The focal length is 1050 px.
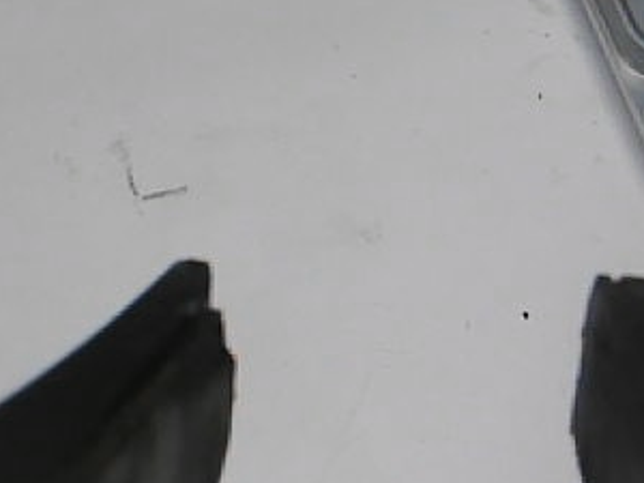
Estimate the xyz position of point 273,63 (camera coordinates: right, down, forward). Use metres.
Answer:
(-0.020, -0.073, 0.434)

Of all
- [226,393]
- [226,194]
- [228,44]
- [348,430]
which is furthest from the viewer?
[228,44]

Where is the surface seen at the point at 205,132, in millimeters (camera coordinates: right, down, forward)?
(-46, -43, 420)

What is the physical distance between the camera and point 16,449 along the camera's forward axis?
0.081 meters

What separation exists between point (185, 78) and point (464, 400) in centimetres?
17.0

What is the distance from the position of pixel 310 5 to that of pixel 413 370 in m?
0.164

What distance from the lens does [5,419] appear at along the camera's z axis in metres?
0.085

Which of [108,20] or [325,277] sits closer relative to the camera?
[325,277]

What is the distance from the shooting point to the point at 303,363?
1.256 feet

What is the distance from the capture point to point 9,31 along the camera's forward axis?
1.436ft

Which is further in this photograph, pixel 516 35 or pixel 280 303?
pixel 516 35

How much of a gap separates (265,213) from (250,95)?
0.053 metres

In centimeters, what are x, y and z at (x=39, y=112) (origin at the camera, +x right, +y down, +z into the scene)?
(-11.0, -5.1, 42.2)

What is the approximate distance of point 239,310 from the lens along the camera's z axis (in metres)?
0.391

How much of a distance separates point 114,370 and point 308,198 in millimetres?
317

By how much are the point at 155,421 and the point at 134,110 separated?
0.340 m

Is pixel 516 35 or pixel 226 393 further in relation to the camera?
pixel 516 35

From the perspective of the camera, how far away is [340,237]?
40.2cm

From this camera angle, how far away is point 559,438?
1.223ft

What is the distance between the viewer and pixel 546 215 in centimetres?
40.7

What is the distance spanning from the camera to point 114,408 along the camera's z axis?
0.287 ft

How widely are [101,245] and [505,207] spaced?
15.2cm

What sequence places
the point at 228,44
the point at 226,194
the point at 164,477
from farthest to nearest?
the point at 228,44
the point at 226,194
the point at 164,477
